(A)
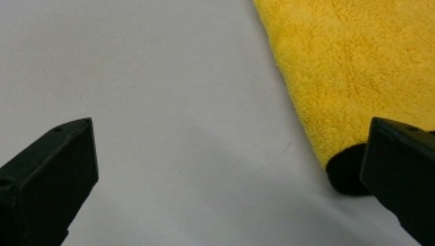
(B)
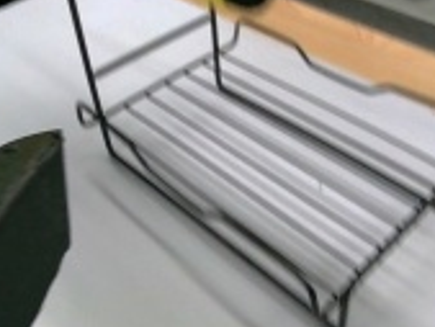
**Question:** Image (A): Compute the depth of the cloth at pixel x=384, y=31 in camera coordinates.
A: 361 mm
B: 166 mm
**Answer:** B: 166 mm

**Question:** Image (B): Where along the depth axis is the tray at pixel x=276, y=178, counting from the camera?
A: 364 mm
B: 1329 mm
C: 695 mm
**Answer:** A: 364 mm

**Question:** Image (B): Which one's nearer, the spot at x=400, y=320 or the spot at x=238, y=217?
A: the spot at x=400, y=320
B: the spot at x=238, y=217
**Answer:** A: the spot at x=400, y=320

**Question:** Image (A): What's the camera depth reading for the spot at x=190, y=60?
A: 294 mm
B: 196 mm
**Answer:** B: 196 mm

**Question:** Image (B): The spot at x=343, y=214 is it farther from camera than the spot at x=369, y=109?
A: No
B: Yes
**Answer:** A: No

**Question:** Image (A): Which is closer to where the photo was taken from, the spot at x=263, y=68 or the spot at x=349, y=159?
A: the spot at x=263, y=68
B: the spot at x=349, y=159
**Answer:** B: the spot at x=349, y=159

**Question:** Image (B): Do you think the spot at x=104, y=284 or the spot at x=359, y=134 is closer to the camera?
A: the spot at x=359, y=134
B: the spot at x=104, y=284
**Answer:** B: the spot at x=104, y=284

